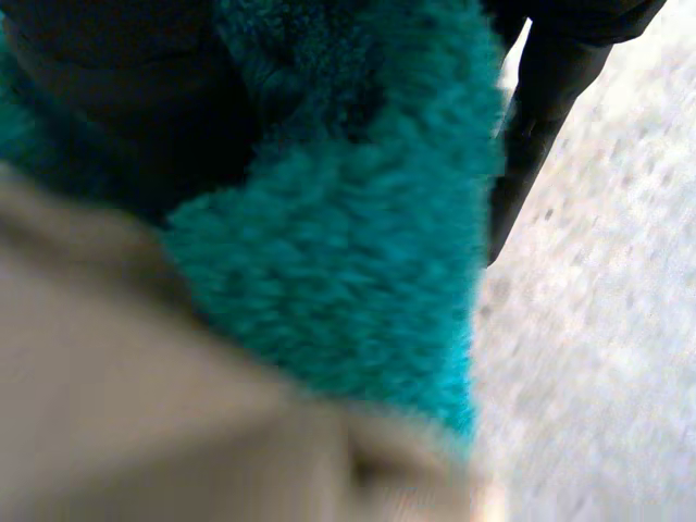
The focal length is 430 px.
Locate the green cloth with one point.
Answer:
[360,251]

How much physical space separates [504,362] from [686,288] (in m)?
0.245

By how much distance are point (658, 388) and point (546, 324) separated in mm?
147

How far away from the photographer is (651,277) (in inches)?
19.76

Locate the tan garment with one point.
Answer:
[141, 413]

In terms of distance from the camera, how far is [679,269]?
506 millimetres

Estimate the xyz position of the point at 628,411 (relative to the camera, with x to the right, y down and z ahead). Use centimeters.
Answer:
(31.8, 17.3, 47.5)

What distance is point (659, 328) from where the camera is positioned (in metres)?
0.493

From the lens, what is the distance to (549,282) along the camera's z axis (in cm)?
49.1

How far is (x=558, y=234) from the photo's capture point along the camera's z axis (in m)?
0.501

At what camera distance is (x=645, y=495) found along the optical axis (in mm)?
462

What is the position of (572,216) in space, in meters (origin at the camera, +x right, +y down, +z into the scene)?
(0.271, -0.048, 0.506)

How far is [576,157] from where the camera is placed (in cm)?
51.8

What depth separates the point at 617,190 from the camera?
516mm

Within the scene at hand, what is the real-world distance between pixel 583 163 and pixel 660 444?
331 mm

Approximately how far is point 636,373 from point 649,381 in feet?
0.056
